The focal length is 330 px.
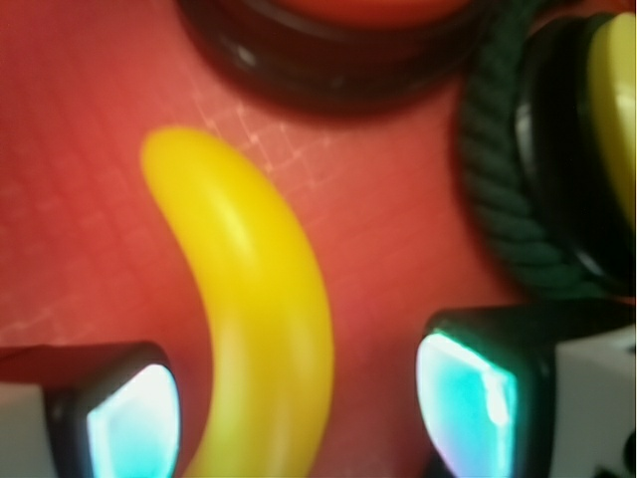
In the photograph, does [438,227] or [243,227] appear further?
[438,227]

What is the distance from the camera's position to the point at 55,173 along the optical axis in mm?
78

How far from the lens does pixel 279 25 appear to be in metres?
0.063

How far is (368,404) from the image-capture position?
8.4 centimetres

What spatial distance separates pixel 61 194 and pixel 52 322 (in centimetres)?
3.2

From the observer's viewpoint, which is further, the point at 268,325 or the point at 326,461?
the point at 326,461

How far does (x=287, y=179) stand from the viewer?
0.273ft

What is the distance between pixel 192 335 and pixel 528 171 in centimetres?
9.1

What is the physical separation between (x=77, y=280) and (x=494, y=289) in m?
0.108

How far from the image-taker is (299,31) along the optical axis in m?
0.063

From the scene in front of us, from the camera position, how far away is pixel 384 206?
8.6 centimetres

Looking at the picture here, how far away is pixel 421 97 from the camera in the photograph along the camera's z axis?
0.087 metres

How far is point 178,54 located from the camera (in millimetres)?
82

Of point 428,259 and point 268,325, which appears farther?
point 428,259

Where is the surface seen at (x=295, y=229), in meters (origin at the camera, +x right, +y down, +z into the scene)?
(-0.002, -0.003, 0.069)

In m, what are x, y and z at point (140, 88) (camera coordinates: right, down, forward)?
(-0.041, -0.039, 0.081)

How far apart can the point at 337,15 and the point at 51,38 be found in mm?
77

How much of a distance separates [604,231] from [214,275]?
0.294 ft

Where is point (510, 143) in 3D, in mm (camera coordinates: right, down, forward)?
(50, -24, 76)

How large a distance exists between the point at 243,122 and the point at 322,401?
67 millimetres

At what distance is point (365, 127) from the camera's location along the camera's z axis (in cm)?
8.6
